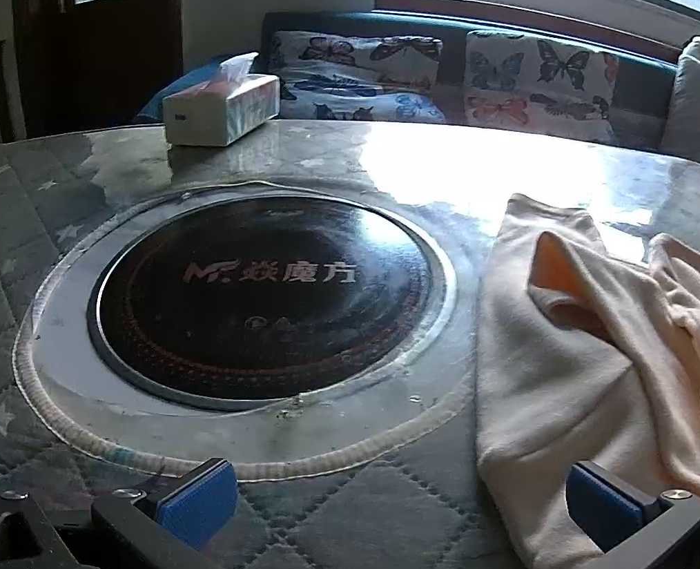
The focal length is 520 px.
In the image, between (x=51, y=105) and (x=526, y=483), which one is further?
(x=51, y=105)

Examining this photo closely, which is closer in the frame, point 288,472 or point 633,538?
point 633,538

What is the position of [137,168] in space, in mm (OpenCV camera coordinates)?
(-218, -121, 482)

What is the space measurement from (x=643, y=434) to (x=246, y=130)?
1.632 ft

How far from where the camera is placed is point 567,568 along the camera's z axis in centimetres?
13.8

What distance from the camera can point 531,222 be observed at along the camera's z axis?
37.2cm

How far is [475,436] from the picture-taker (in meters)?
0.217

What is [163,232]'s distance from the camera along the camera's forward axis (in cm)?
37.3

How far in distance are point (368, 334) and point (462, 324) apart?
0.176ft

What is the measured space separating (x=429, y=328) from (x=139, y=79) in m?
2.272

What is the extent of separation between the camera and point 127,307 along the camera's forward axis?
11.78 inches

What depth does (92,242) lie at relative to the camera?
0.363 metres

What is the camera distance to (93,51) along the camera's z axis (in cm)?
201.5

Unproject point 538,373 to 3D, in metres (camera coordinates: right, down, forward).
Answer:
(0.085, 0.039, 0.216)

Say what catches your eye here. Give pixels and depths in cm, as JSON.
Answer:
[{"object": "black induction cooktop", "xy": [261, 296], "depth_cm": 30.9}, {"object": "pale peach garment", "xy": [620, 365], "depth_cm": 19.5}, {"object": "tissue box", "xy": [223, 106], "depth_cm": 49.4}]

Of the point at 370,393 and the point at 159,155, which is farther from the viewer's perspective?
the point at 159,155

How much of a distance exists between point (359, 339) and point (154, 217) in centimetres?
22.2

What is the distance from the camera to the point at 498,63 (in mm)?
1710
